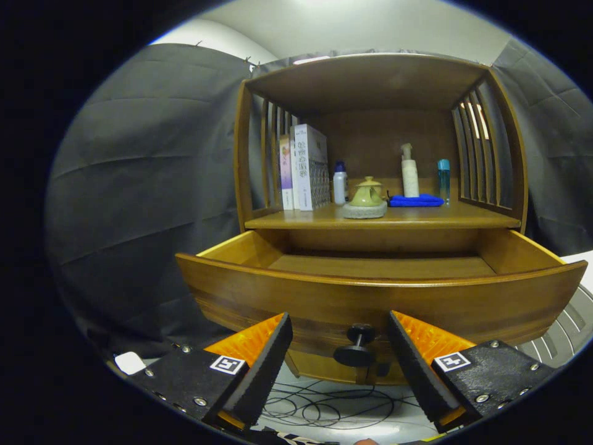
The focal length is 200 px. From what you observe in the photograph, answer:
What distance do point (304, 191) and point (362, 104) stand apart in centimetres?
38.5

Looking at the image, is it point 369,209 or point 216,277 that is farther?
point 369,209

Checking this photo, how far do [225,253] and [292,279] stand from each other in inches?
8.07

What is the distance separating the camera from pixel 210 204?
92.4 centimetres

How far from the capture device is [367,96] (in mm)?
440

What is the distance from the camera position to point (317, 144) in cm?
51.4

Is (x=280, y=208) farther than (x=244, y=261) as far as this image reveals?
Yes

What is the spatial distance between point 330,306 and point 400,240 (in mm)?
353

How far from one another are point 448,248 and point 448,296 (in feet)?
1.22

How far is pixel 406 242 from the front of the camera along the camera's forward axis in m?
0.42

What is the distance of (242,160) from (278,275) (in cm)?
30.6

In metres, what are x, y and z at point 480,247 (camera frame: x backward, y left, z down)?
(-0.320, -0.416, 0.063)

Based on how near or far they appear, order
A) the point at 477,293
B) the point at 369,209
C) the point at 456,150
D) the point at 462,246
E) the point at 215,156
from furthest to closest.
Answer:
1. the point at 215,156
2. the point at 456,150
3. the point at 462,246
4. the point at 369,209
5. the point at 477,293

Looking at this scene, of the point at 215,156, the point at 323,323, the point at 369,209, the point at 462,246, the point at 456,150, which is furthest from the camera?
the point at 215,156

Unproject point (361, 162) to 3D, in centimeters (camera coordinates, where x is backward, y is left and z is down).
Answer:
(-60.0, -19.9, -22.5)

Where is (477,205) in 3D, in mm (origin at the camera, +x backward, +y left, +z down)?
(-354, -442, -57)

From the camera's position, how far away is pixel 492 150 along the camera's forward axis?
0.799ft

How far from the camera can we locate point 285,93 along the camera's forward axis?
0.44m

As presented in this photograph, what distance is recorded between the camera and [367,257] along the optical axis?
1.417 ft

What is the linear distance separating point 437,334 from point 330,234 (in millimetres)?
418

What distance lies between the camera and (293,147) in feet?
1.64

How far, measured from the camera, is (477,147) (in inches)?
12.46

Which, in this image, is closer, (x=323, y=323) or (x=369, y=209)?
(x=323, y=323)
